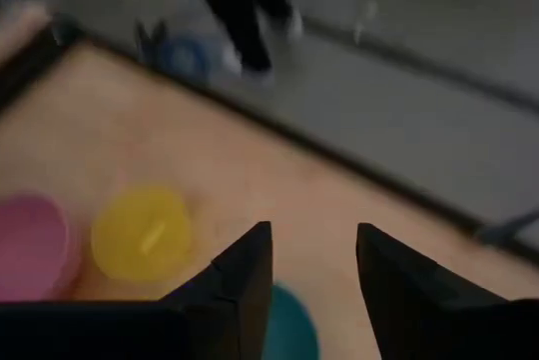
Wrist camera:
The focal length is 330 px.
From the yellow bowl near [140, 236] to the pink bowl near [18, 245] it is 16.6 cm.
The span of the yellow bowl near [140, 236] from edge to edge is 12.6 cm.
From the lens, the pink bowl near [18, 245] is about 42.7 cm away.
